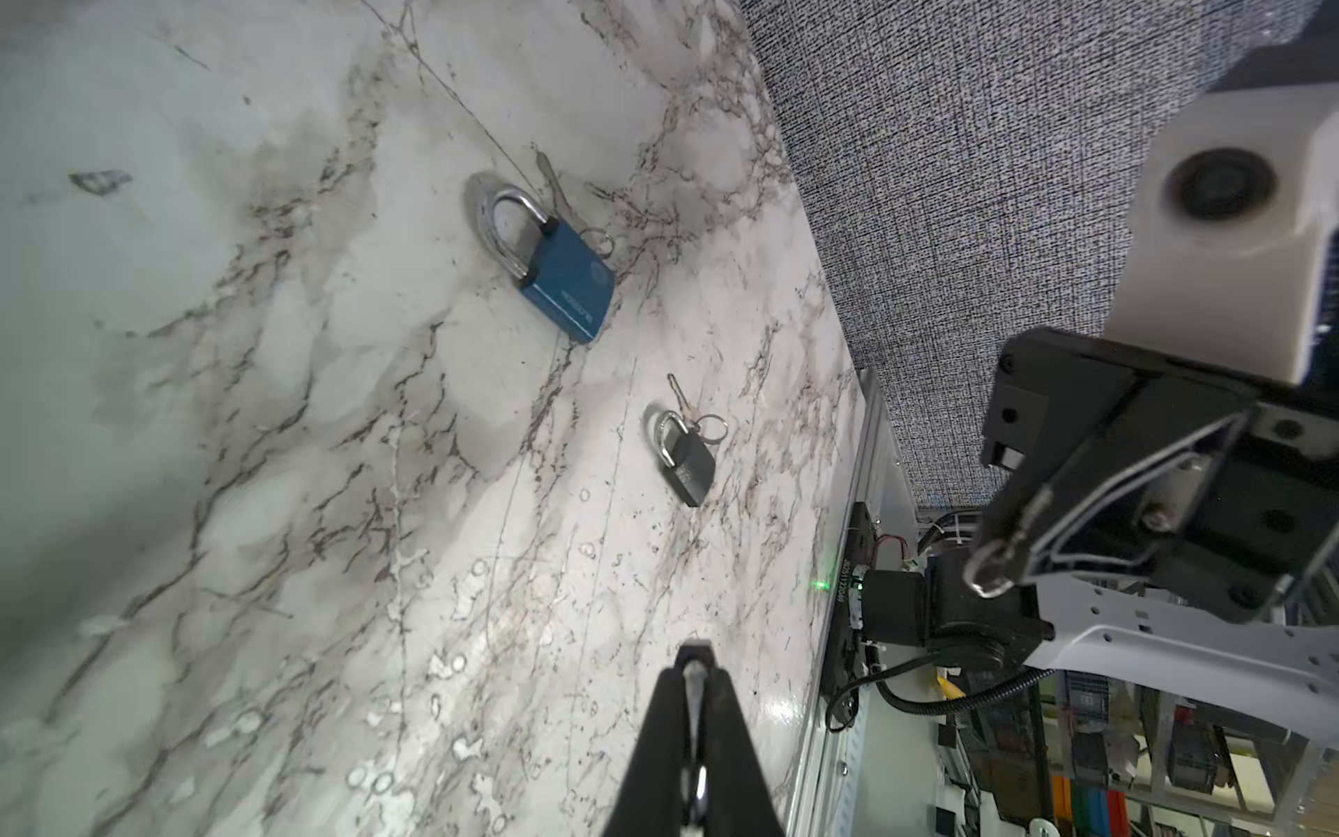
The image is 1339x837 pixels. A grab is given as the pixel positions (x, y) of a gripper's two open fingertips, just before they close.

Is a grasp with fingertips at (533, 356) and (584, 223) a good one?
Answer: Yes

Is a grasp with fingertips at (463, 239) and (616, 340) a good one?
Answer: No

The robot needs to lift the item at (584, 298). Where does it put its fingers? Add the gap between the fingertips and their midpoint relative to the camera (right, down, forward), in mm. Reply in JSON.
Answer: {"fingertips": [[515, 322], [563, 215]], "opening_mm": 57, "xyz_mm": [-62, -64, 195]}

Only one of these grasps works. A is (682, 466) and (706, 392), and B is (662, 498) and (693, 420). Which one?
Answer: B

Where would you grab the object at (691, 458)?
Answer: [[657, 490], [695, 421]]

